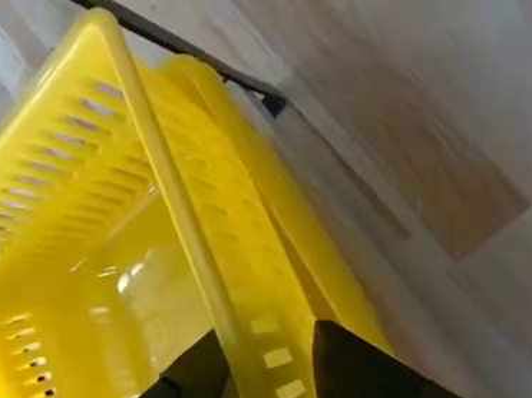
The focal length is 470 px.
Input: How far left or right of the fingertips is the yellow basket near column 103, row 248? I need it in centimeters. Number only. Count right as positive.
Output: -8.1
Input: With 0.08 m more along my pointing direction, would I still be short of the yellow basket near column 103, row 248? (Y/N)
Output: Y
